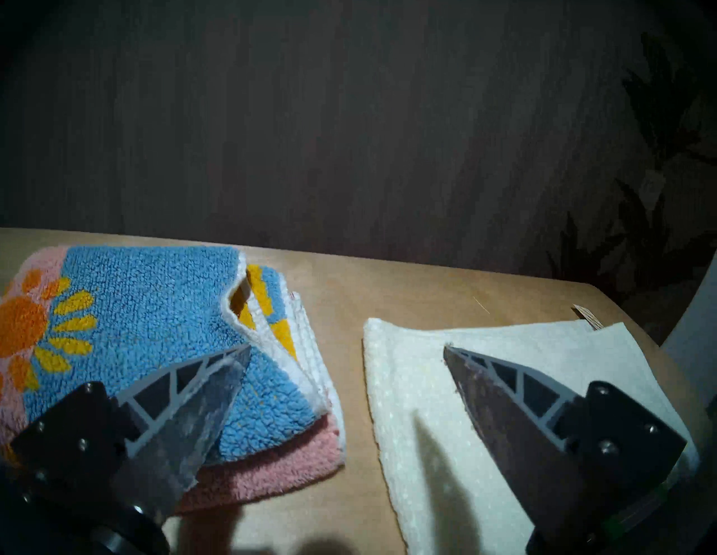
How far does the camera sit from point (451,115)? I need it in centimeters. A rough figure will do. Answer in JSON. Answer: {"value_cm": 73}
How far does the camera sit from point (187,461)? I need it in centimeters. A rough figure will do. Answer in JSON. Answer: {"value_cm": 7}
How far does the camera sit from point (284,258)? I need it in centimeters. A rough figure will do. Answer in JSON. Answer: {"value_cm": 30}
How far does the camera sit from point (601,192)? I need it in centimeters. A rough figure will do. Answer in JSON. Answer: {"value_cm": 94}
